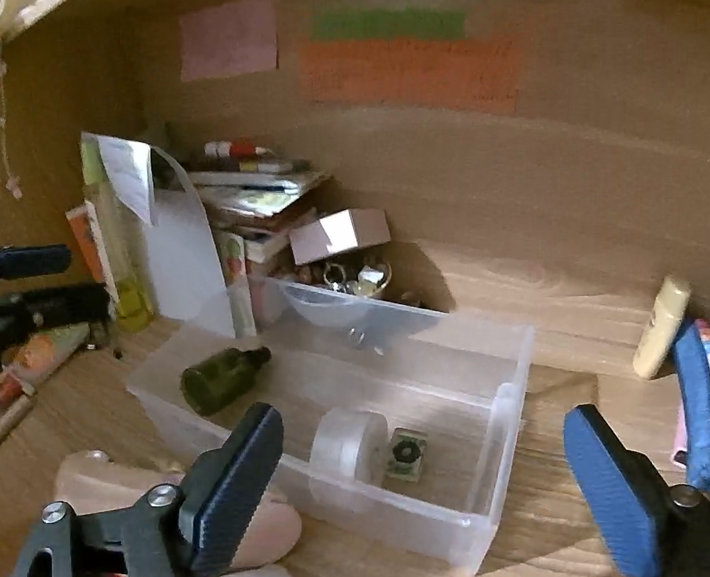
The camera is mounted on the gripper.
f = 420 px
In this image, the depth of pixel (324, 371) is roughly 373 millimeters.
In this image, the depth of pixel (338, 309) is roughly 358 millimeters.
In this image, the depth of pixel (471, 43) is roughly 305 millimeters.
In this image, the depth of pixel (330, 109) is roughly 392 millimeters.
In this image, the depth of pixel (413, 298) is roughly 435 millimeters.
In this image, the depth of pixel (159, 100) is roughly 474 millimeters.
